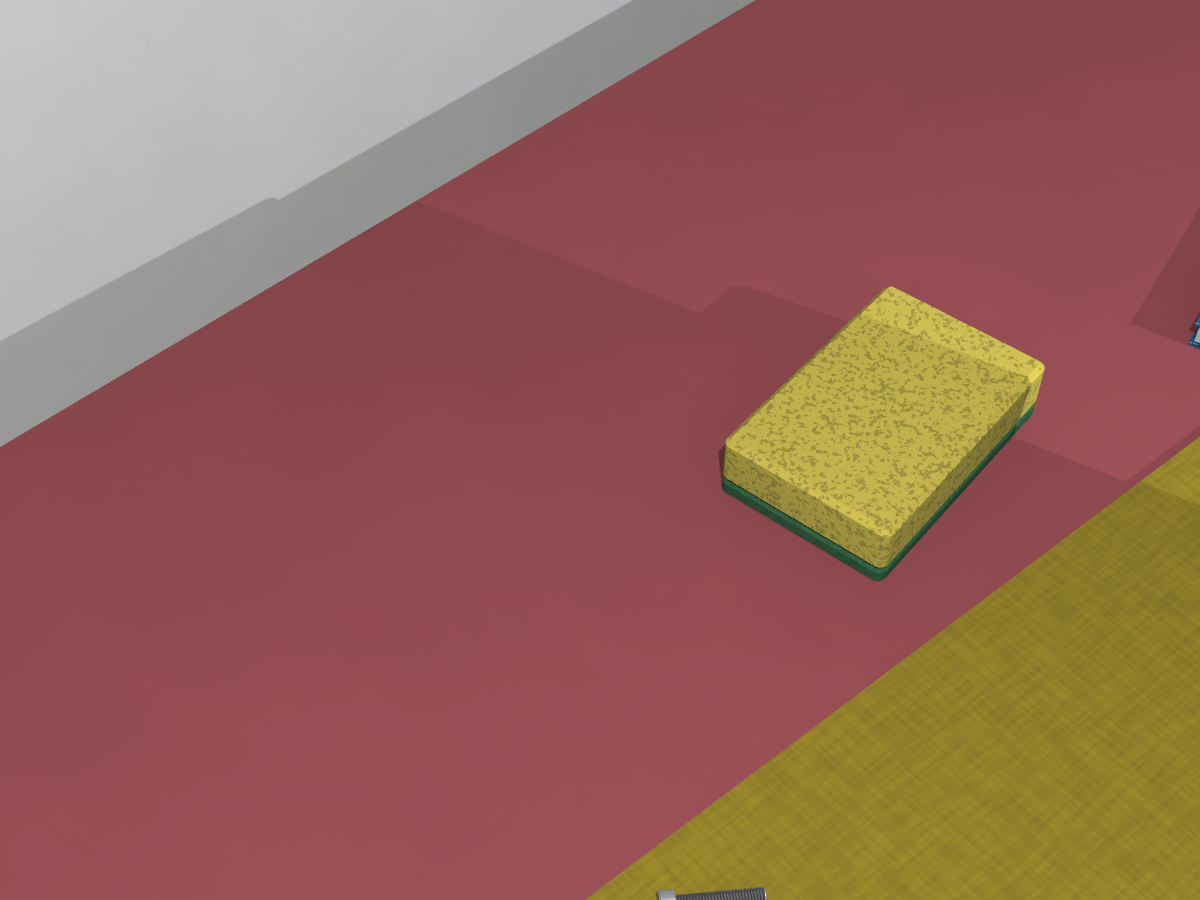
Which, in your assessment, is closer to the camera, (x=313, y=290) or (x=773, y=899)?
(x=773, y=899)

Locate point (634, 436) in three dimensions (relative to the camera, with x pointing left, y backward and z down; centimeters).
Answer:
(-1.2, -61.6, -0.5)

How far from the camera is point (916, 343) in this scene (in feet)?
2.005

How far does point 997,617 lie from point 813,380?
10.2cm

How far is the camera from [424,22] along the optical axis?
0.750 metres

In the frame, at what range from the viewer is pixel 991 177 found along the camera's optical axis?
713 mm

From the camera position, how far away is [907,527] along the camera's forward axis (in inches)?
22.21

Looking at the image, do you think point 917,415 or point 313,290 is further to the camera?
point 313,290

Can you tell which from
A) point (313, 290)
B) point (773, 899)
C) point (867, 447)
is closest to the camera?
point (773, 899)

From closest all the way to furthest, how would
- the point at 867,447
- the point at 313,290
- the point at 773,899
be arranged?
1. the point at 773,899
2. the point at 867,447
3. the point at 313,290

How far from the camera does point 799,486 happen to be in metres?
0.569

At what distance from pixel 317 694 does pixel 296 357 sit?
0.151 metres

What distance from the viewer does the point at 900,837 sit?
507 millimetres

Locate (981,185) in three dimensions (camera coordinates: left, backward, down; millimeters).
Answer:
(-155, -710, -107)

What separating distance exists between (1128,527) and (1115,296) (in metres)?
0.118

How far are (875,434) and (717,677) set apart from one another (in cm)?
10.0

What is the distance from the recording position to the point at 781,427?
1.916ft

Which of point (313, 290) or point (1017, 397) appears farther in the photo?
point (313, 290)

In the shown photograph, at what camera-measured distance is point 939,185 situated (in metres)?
0.710

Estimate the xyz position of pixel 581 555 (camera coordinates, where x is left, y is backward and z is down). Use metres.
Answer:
(0.006, -0.580, 0.035)

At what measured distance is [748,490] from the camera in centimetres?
58.8

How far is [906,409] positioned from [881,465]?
28mm

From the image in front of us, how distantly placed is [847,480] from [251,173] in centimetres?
30.1
